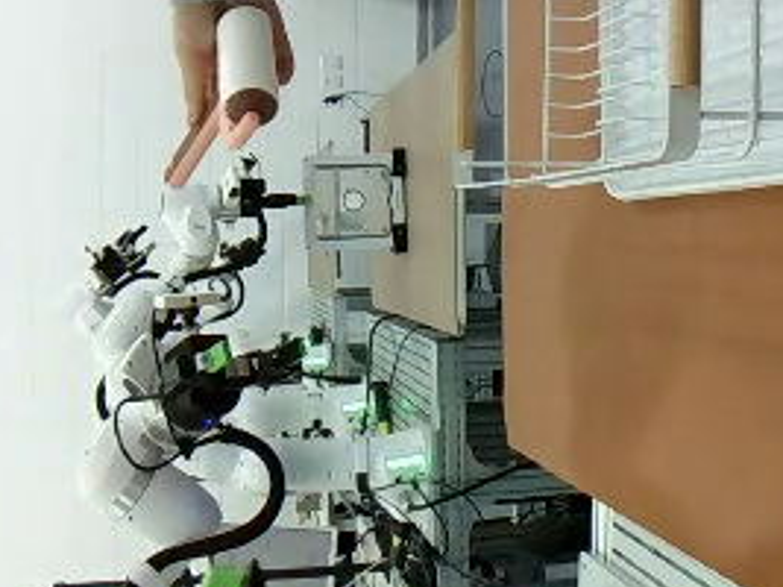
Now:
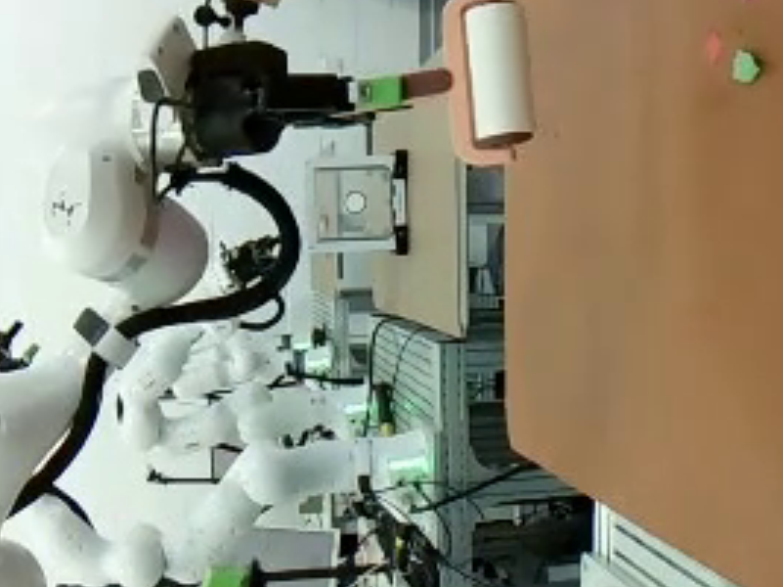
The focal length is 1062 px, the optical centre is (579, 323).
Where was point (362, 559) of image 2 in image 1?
[359, 557]
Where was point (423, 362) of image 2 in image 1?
[421, 360]
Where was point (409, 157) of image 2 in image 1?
[407, 155]
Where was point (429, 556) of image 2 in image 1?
[427, 554]
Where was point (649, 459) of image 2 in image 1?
[647, 458]
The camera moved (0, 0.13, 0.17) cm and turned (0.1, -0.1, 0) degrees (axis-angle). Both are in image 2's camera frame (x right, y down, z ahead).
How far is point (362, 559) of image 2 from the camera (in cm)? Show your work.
Same point in image 1: (359, 557)
Lens distortion: small
Corrected for the turn = (359, 557) rotated by (-0.1, 0.1, 0) degrees = (361, 559)
Parallax in x = 361 − 362 = -1 px, too small to triangulate
Estimated depth ≈ 272.4 cm
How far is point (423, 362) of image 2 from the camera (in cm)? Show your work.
Same point in image 1: (421, 360)
Lens distortion: small
Corrected for the turn = (421, 360) rotated by (-0.1, 0.1, 0) degrees = (423, 362)
Parallax in x = 423 − 423 = 0 px, too small to triangulate
Estimated depth ≈ 238.3 cm
